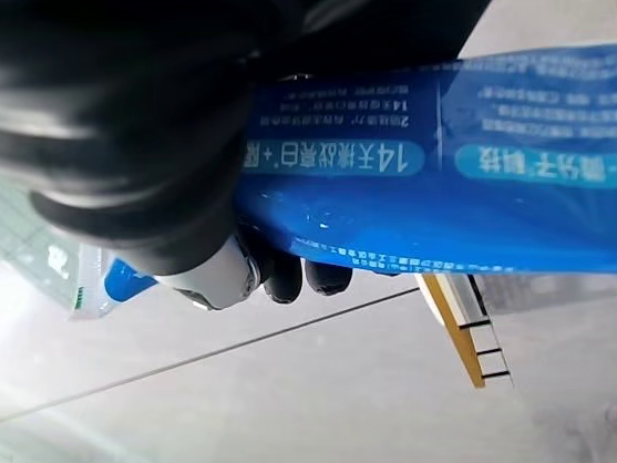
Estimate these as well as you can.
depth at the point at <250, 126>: 9.4 centimeters
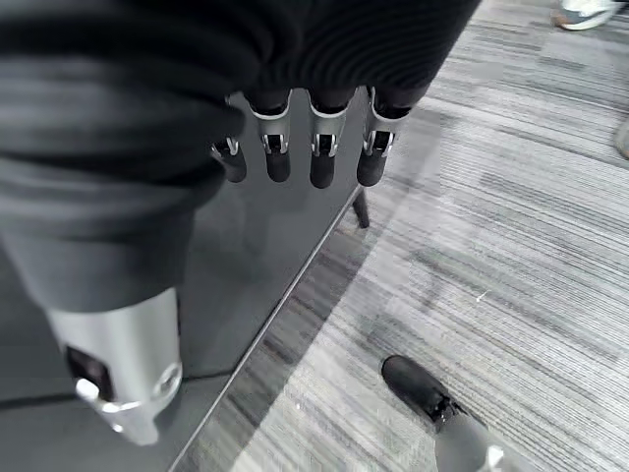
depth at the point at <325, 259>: 70.2 centimeters
